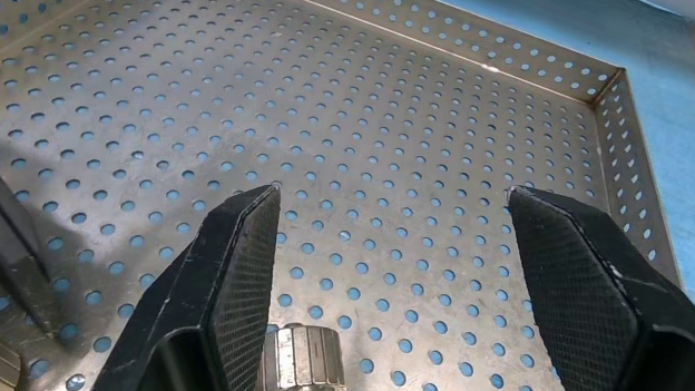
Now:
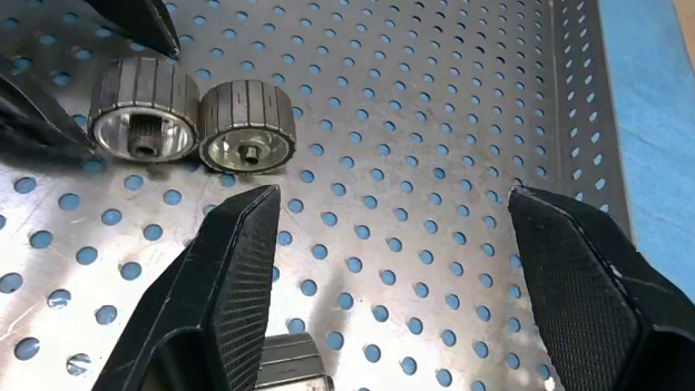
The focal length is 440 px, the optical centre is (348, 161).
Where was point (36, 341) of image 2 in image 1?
out of view
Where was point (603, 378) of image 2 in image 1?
on the gripper
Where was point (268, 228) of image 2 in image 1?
on the gripper
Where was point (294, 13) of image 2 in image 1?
[344, 205]
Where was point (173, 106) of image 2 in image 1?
hidden
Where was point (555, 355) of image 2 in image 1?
on the gripper
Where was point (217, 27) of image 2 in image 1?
hidden
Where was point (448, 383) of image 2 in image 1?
out of view
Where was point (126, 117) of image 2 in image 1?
hidden
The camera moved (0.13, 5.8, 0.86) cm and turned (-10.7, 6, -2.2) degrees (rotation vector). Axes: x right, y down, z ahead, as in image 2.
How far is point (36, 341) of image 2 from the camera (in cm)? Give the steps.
Same point in image 1: out of view, so can't triangulate
Estimated depth ≈ 12.6 cm
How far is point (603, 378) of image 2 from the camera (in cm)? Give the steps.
Same point in image 1: it moves with the camera, so can't triangulate
Estimated depth ≈ 6.5 cm
